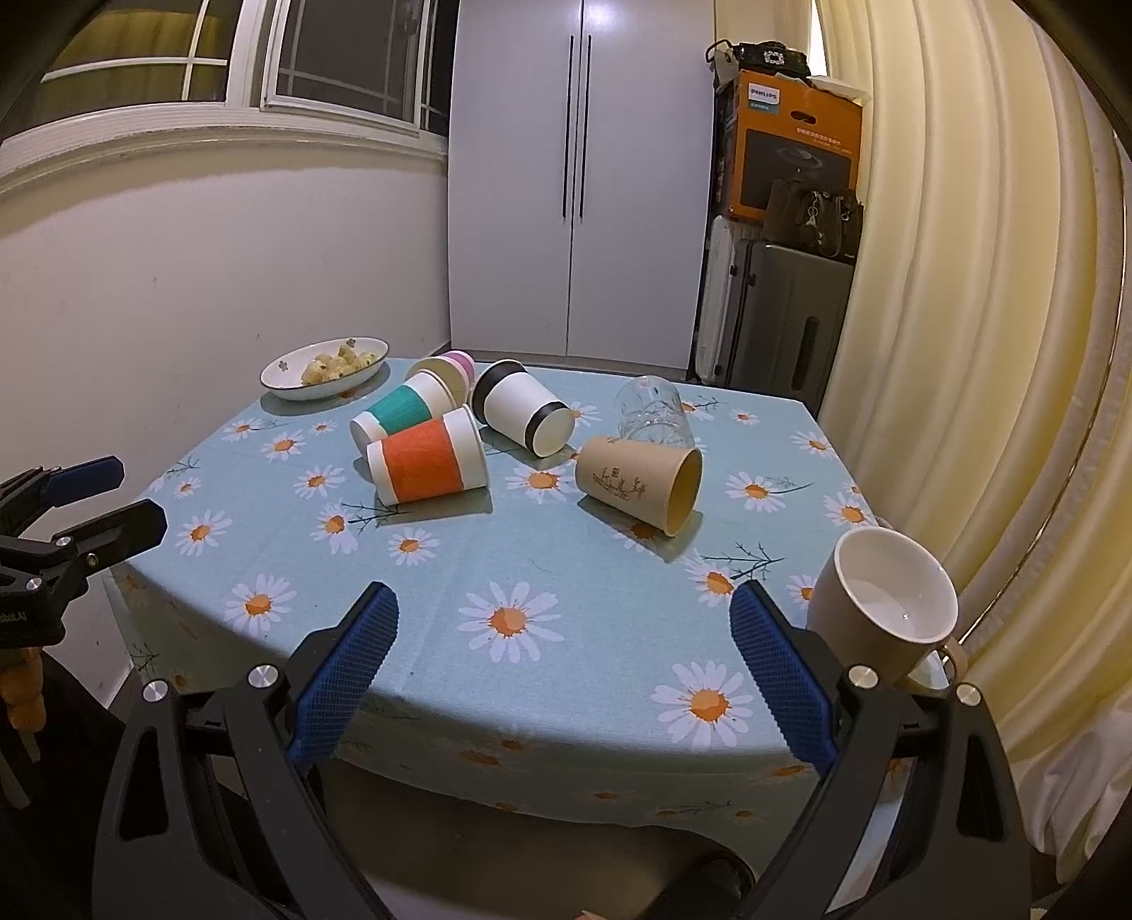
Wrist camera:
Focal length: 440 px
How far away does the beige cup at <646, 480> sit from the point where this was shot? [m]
Around 0.309 m.
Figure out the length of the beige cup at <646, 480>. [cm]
Around 10.2 cm.
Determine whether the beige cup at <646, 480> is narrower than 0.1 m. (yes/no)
Yes.
